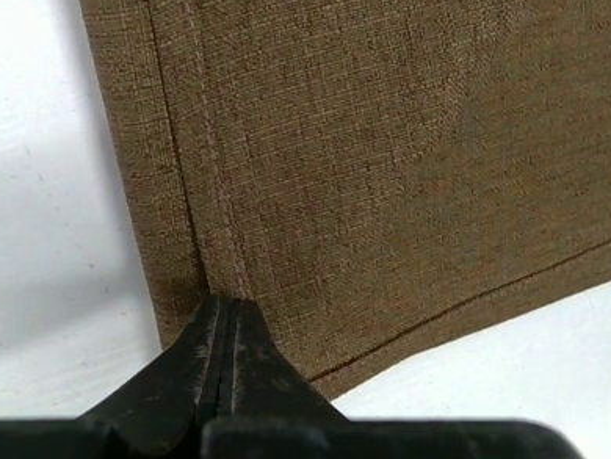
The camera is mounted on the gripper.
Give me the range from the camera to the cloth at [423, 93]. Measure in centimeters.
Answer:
16.8 cm, roughly.
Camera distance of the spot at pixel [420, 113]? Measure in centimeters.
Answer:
17.0 cm, roughly.
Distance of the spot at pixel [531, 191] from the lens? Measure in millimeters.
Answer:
198 mm, roughly.
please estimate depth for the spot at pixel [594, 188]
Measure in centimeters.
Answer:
Looks like 21.0 cm.
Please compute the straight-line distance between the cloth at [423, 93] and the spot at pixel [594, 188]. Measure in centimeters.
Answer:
Roughly 8.0 cm in a straight line.
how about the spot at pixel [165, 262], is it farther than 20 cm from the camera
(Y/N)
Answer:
N.
